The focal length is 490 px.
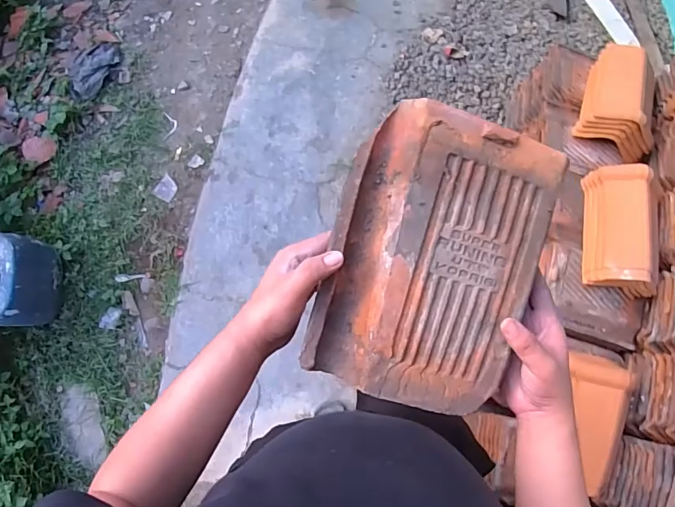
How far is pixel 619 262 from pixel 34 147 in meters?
1.962

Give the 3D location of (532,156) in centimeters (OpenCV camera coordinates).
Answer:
(18.7, -10.2, 44.7)

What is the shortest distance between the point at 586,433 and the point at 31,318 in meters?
1.552

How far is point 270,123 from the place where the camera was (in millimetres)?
1700

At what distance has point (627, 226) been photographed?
3.108 ft

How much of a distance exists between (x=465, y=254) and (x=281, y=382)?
44.88 inches

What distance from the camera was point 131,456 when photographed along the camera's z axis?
1.318 ft

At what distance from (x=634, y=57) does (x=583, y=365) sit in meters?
0.825

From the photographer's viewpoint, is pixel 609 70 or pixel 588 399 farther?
pixel 609 70

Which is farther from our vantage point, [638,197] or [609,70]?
[609,70]

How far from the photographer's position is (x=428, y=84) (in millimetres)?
1680

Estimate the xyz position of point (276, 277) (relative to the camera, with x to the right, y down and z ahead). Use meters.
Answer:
(-0.059, 0.023, 0.479)

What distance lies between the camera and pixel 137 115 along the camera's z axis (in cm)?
176.0

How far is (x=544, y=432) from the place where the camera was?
0.455m

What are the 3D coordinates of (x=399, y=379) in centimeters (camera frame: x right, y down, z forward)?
(6.0, 12.2, 46.4)

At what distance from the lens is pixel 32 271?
1294mm

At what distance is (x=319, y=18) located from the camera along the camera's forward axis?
1.790 metres

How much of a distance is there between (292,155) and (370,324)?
129.1 cm

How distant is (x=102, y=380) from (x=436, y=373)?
137.2 cm

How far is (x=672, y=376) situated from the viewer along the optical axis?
0.881 metres
